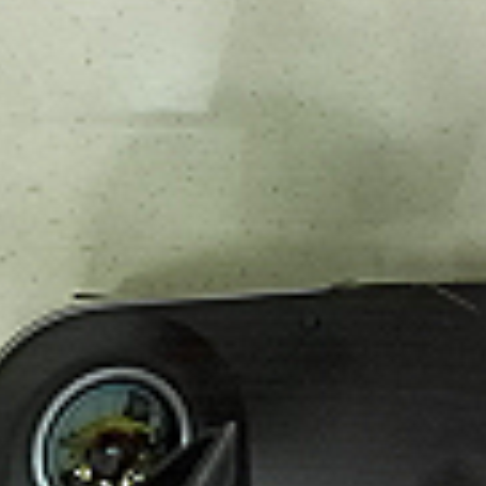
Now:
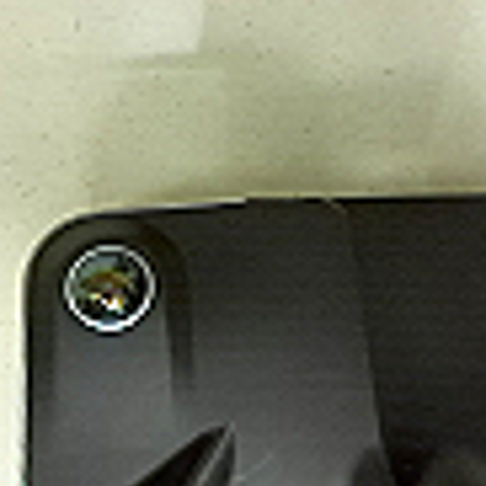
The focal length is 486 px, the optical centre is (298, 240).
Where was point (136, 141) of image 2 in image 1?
[147, 198]
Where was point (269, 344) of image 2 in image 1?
out of view
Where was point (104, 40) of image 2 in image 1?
[117, 78]
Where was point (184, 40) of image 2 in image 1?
[212, 83]
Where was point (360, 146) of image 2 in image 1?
[413, 213]
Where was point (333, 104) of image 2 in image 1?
[382, 162]
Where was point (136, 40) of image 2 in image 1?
[155, 80]
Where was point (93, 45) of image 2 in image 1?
[104, 84]
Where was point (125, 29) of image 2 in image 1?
[144, 68]
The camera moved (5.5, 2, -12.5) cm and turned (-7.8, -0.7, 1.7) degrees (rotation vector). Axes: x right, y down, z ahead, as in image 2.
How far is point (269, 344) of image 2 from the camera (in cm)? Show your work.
In image 1: out of view, so can't triangulate
Depth by eye ≈ 33.6 cm
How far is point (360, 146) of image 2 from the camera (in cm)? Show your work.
In image 1: (413, 213)
Lens distortion: small
Corrected for the turn = (413, 213) rotated by (7.8, 0.7, -1.7) degrees = (420, 142)
Parallax in x = 420 - 360 = 60 px
Pixels from centre = 420 - 298 = 122 px
Depth = (focal length * move right - pixels from centre * move ahead) / parallax = (486 * 5.5 - 122 * (-12.5)) / 60 = (2673 - (-1525)) / 60 = 4198 / 60 = 70.0 cm
